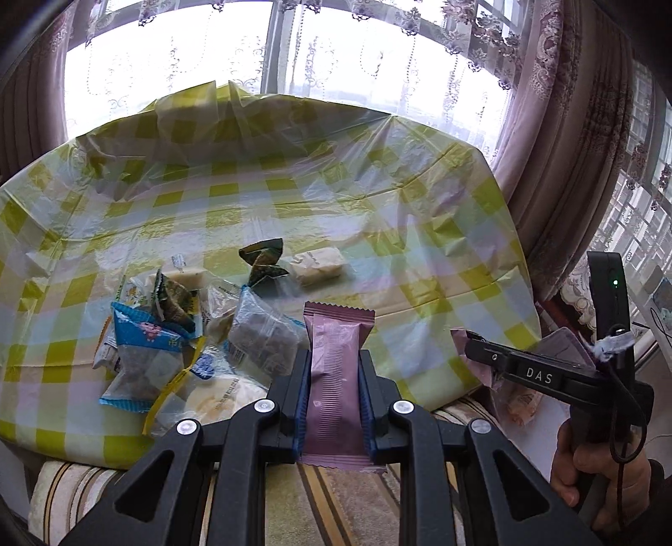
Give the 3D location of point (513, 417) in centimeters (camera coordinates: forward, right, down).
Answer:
(31.2, 30.4, 21.1)

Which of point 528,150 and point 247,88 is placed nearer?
point 247,88

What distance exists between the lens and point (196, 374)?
15.8 cm

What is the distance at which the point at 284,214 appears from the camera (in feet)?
1.270

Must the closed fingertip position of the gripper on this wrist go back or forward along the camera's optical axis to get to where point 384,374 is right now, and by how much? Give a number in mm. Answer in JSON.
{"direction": "forward", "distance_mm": 92}

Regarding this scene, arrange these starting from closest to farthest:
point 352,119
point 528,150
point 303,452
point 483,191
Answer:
1. point 303,452
2. point 483,191
3. point 352,119
4. point 528,150

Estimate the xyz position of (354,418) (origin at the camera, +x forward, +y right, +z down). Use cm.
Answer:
(8.8, 0.9, 4.8)

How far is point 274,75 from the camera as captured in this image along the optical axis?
56.4 cm

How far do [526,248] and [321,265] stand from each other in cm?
167.3

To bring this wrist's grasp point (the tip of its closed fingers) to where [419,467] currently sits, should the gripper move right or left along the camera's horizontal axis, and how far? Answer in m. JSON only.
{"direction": "right", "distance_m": 0.022}

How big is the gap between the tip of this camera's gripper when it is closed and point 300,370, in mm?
34

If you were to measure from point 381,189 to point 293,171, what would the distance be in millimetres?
194

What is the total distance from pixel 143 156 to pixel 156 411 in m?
0.546

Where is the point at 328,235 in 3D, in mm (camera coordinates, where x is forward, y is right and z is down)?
(362, -3, -77)

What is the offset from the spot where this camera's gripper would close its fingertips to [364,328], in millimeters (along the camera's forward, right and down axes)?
(5, 18, -14)

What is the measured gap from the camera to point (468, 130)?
0.802 metres

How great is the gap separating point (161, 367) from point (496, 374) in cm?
24.6

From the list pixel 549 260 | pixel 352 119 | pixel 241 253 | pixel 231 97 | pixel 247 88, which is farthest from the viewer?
pixel 549 260

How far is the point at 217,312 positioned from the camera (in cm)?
22.1

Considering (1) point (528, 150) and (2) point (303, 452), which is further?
(1) point (528, 150)

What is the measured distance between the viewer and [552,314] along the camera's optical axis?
133.6 centimetres

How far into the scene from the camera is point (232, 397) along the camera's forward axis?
14.7 centimetres

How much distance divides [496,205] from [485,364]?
303mm

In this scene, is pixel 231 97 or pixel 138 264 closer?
pixel 138 264

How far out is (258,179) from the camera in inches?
18.88

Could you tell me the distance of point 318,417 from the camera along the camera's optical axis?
0.089m

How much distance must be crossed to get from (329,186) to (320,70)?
0.493 meters
